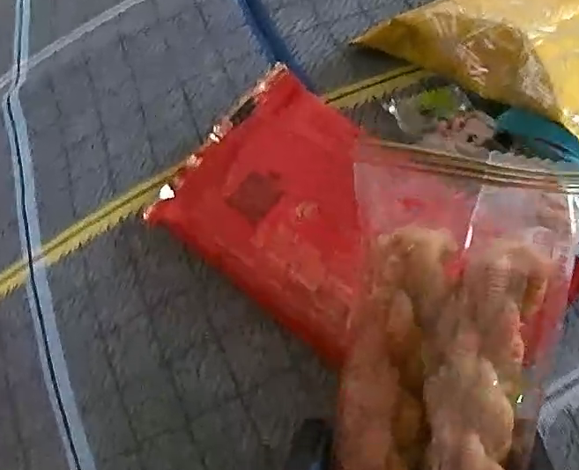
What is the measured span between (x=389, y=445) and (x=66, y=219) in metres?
0.13

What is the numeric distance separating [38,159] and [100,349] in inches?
3.30

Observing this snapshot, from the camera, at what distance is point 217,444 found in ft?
0.42

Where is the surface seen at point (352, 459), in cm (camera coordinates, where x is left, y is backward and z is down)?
(-1.1, -9.7, 4.3)

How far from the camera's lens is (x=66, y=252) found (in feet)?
0.55

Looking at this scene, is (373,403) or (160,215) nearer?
(373,403)

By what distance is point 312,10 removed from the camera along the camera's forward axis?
0.637ft

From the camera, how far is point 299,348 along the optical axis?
0.447 ft

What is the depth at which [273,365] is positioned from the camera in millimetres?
136

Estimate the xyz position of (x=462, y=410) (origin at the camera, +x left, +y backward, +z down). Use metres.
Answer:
(-0.030, -0.089, 0.031)

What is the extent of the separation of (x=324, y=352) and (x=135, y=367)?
54 mm

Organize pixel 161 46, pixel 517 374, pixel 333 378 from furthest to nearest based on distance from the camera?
1. pixel 161 46
2. pixel 333 378
3. pixel 517 374

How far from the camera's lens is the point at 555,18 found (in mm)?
131

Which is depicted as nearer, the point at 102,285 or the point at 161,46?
the point at 102,285

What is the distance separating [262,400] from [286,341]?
0.02 meters

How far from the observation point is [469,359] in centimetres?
9.2

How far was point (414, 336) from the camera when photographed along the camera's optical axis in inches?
3.93

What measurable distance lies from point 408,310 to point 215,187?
70 millimetres

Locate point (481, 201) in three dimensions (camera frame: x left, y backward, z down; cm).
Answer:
(-4.0, -10.8, -0.7)

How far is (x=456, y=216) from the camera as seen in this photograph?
0.350ft

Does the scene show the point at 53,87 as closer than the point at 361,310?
No

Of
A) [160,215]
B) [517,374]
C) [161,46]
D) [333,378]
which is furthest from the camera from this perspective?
[161,46]

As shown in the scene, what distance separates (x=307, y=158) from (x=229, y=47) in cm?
7.3
